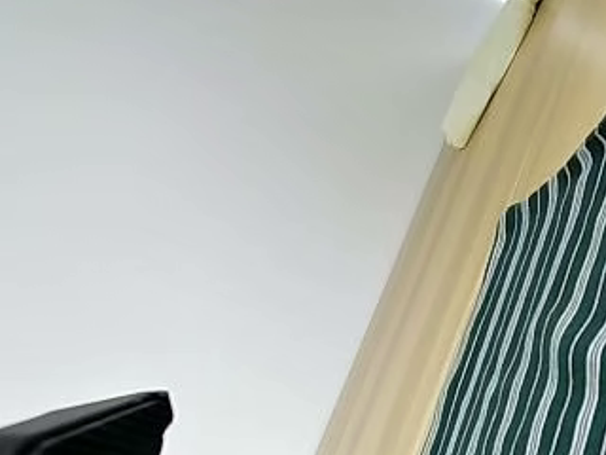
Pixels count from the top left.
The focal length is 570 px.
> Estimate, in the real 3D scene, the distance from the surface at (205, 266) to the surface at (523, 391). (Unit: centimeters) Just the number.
49.4
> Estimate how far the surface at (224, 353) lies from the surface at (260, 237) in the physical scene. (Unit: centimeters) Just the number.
15.2
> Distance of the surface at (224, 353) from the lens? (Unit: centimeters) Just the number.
68.4
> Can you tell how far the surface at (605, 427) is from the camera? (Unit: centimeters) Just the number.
19.9
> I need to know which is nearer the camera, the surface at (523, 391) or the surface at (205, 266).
surface at (523, 391)
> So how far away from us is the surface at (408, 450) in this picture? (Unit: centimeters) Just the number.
40.7
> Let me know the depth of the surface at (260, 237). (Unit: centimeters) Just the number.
74.0
